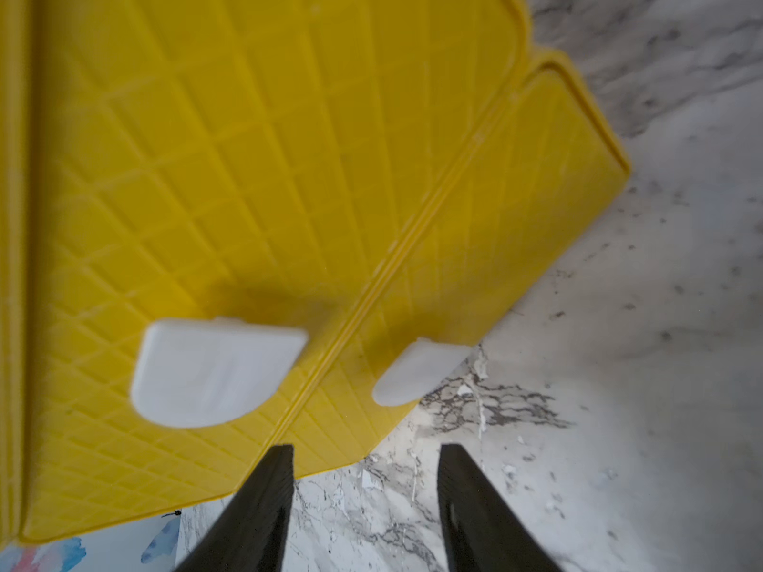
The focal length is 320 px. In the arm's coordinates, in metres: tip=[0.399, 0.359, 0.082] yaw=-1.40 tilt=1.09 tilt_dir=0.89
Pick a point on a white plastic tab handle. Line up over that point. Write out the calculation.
White plastic tab handle: at (212, 368)
Spot straight below the gripper: (490, 441)
Offset right in the image: about 0.002 m
Offset up in the image: about 0.026 m
Image right, in the arm's axes = (cos(yaw), sin(yaw)) = (cos(-1.40), sin(-1.40)) = (0.170, -0.985)
Image up, in the arm's axes = (-sin(yaw), cos(yaw)) = (0.985, 0.170)
Move = offset right * image right + offset up * image up = 0.002 * (0.170, -0.985) + 0.026 * (0.985, 0.170) = (0.026, 0.002) m
New position = tip + move = (0.399, 0.359) + (0.026, 0.002) = (0.425, 0.361) m
Length of the move = sqrt(0.026^2 + 0.002^2) = 0.026 m
Lined up to begin with (within 0.02 m)? 0.026 >= 0.02, so no
